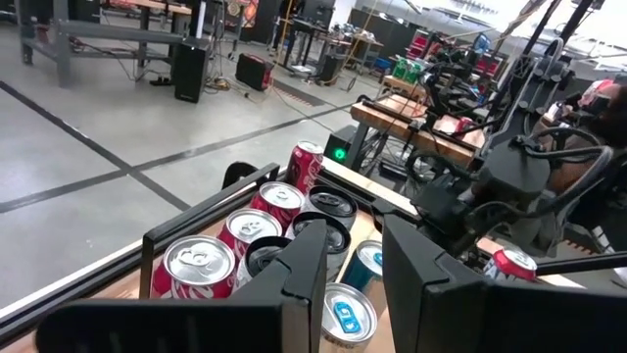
Q: How far is the blue-tabbed silver can at (362, 277) beyond where the jaws currently end, along the gripper axis? Roughly is fine. Don't use digits.
A: One hundred forty-nine millimetres.
Q: What's the approach-axis offset to the blue pull-tab at (351, 327) from the fingertips? Roughly is fine. Don't use digits.
A: Eighty millimetres.
Q: Is the blue-tabbed silver can at (362, 277) to your left, gripper-wise?
A: No.
Q: To point the jaws dead-on at the blue pull-tab at (351, 327), how much should they move horizontally and vertically in the tool frame? Roughly is fine. Don't use digits.
A: Fifteen millimetres to the right / one hundred twenty-two millimetres down.
Q: up or down in the cam view to aim at the blue-tabbed silver can at (362, 277)
A: Down.
